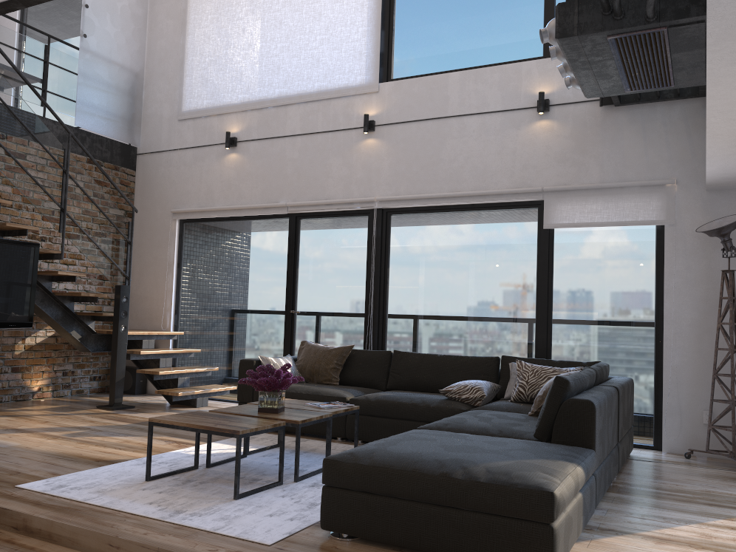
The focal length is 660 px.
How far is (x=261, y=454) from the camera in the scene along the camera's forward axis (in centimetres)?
444

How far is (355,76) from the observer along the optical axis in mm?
6653

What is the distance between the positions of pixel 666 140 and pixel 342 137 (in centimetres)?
302

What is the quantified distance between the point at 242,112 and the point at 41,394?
369 cm

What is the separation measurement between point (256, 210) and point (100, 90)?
232 cm

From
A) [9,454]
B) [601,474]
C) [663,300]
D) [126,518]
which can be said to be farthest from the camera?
[663,300]

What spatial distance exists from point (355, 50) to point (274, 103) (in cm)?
106

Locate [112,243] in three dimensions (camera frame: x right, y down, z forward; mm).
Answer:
(-2521, -321, 6472)

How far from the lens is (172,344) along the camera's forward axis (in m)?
7.56

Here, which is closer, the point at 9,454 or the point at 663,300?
the point at 9,454

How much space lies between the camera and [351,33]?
264 inches

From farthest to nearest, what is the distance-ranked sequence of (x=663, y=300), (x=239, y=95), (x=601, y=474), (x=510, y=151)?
(x=239, y=95), (x=510, y=151), (x=663, y=300), (x=601, y=474)

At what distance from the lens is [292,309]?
6.87 meters

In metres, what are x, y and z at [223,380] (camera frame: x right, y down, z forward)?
(-1.59, 1.15, 7.22)

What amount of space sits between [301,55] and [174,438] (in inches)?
165

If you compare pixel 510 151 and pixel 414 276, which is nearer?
pixel 510 151

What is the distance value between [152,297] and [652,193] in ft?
18.0

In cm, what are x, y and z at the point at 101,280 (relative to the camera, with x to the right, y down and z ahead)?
(-306, 5, 753)

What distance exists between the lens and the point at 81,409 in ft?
20.5

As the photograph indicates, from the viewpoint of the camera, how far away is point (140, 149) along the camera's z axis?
7976 millimetres

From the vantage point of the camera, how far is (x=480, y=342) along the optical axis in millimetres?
5938

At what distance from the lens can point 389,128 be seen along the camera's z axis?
6436 millimetres
